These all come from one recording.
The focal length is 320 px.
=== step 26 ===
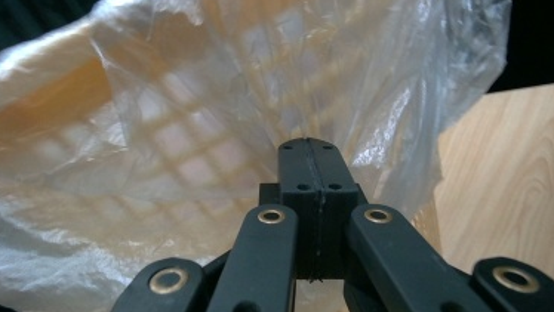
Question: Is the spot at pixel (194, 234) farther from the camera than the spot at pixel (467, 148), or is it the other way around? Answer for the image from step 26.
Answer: The spot at pixel (467, 148)

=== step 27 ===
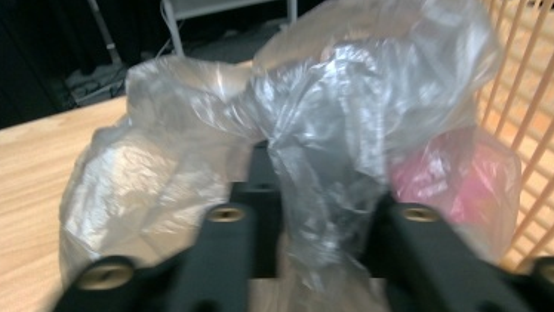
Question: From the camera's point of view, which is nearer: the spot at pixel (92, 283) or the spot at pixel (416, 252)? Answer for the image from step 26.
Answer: The spot at pixel (416, 252)

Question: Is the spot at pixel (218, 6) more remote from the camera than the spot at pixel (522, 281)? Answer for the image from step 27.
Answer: Yes

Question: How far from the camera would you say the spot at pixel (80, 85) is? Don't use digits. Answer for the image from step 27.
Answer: One hundred seventy-eight centimetres

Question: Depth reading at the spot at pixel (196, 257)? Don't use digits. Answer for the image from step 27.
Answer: Six centimetres

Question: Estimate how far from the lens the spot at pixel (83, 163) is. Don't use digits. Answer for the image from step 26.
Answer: Thirteen centimetres

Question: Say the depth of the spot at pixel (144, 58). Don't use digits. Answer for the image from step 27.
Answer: One hundred ninety-six centimetres

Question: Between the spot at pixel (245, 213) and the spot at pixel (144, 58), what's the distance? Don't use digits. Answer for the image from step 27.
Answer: Two hundred fourteen centimetres

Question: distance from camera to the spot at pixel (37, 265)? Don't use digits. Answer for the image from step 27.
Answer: Twenty-two centimetres

